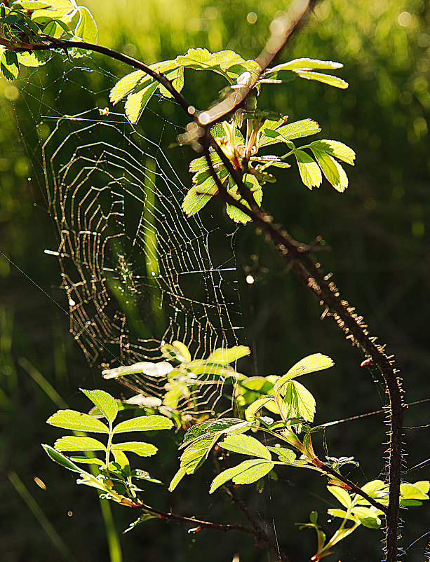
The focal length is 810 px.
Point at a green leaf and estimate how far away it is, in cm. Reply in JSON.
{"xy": [305, 65], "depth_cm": 25.4}
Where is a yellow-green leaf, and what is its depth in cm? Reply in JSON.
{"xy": [76, 421], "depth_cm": 30.1}
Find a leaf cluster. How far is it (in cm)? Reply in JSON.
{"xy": [239, 443], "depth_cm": 28.0}
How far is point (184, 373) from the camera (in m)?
0.358
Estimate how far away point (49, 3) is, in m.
0.277
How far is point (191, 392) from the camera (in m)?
0.376
